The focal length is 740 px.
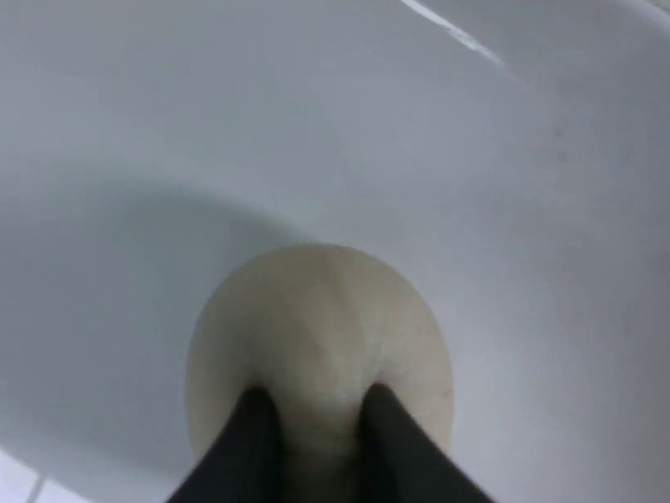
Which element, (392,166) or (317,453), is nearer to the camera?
(317,453)

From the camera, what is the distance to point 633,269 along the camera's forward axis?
0.500 feet

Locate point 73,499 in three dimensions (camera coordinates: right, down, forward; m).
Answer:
(-0.059, 0.056, 0.163)

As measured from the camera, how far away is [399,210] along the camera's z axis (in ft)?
0.511

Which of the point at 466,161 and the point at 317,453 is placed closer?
the point at 317,453

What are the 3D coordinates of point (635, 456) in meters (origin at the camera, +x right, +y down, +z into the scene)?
(0.062, 0.042, 0.158)

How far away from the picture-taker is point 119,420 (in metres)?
0.161

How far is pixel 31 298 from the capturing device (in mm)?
160

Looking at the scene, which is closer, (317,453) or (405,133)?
(317,453)

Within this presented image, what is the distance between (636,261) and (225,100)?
0.293 feet

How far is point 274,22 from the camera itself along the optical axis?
150 millimetres

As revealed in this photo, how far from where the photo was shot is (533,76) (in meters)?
0.144

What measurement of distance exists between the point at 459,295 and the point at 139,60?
83 millimetres

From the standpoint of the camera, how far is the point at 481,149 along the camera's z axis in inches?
6.00

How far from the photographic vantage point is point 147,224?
6.17 inches

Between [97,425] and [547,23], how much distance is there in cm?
12.4

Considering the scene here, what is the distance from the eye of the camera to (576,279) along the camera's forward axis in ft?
0.502

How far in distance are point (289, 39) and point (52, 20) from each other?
0.051m

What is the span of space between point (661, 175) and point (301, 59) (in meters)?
0.074

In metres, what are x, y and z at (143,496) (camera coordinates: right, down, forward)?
(-0.043, 0.054, 0.163)

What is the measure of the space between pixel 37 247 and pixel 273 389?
7.6cm
